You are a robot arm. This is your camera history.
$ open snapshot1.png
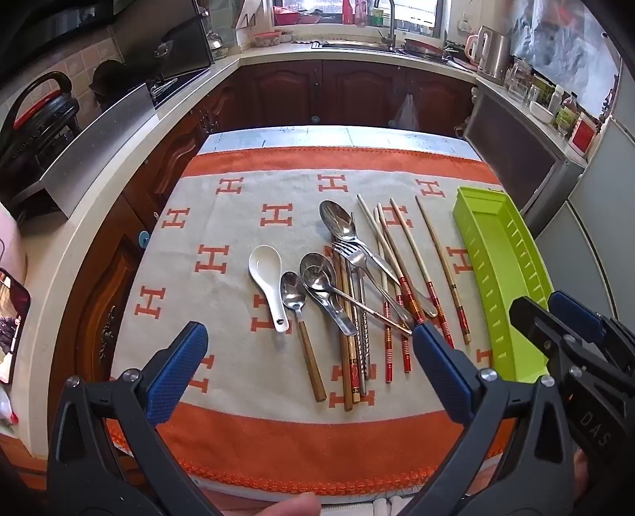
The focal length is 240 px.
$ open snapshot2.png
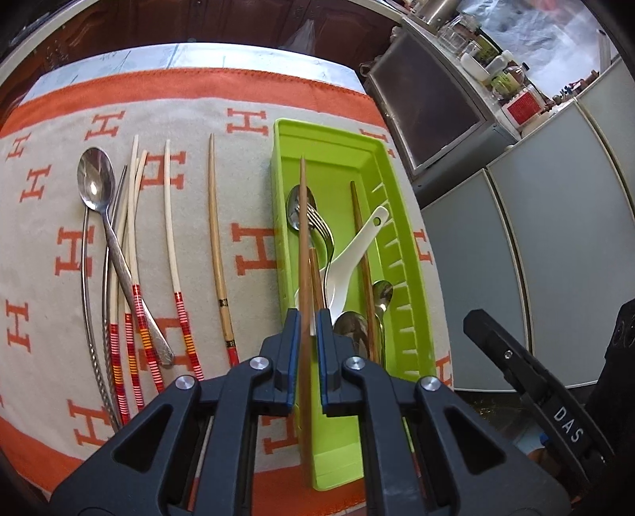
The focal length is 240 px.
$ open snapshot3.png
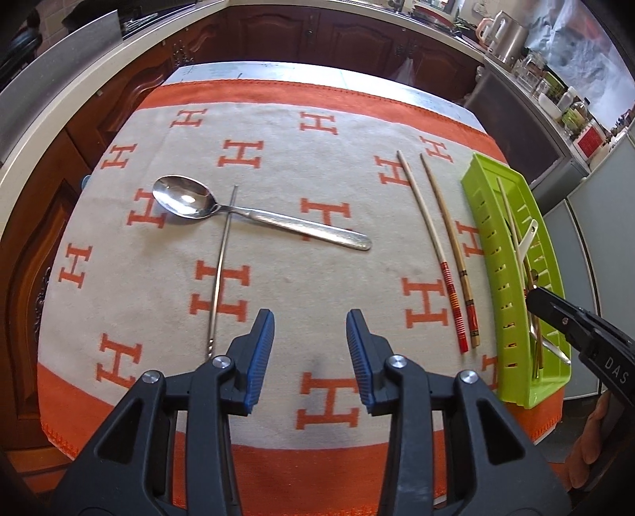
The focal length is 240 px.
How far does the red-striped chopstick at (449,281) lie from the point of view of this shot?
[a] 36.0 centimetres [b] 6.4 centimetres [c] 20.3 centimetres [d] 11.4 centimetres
c
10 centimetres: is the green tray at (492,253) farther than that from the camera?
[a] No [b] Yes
b
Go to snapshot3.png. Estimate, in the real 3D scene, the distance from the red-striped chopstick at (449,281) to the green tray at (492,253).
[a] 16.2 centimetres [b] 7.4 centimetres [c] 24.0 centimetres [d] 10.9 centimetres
b
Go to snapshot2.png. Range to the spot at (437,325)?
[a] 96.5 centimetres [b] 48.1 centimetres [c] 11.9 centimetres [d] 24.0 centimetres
d
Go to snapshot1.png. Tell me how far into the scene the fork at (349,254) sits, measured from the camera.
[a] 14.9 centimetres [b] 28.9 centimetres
b
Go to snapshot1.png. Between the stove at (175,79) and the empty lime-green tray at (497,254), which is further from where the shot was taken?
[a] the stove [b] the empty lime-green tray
a
